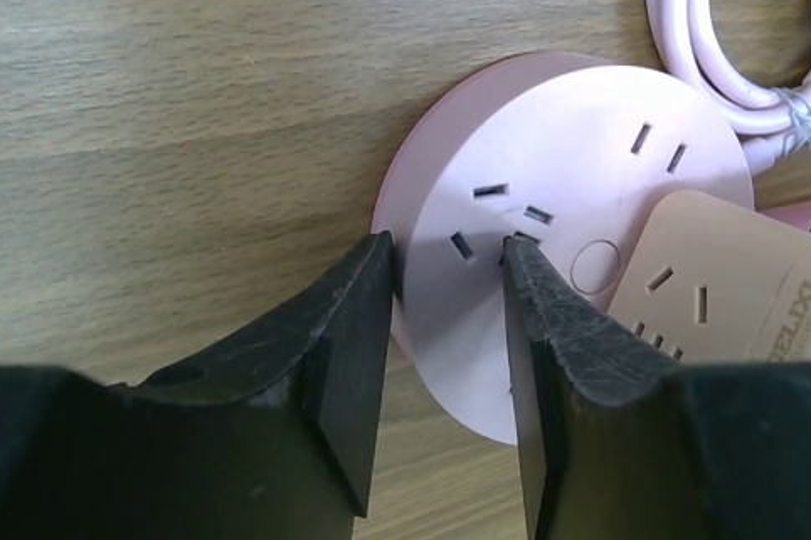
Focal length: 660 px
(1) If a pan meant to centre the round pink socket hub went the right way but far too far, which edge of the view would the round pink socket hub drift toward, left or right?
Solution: left
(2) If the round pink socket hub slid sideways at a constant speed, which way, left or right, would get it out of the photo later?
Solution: left
